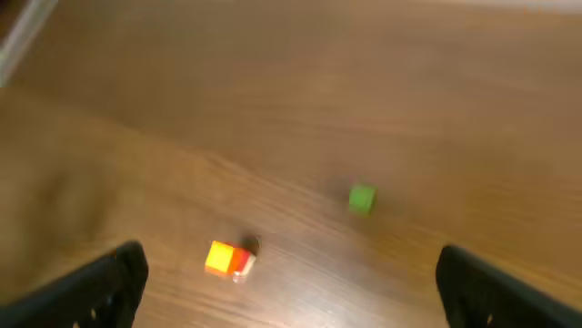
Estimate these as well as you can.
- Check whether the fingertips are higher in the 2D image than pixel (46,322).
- yes
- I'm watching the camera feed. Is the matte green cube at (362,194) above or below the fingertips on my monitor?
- above
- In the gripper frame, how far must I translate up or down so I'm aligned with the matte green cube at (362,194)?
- down: 5.0 inches
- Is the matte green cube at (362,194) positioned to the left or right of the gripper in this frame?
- right
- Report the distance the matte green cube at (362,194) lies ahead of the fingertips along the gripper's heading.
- 9.2 inches
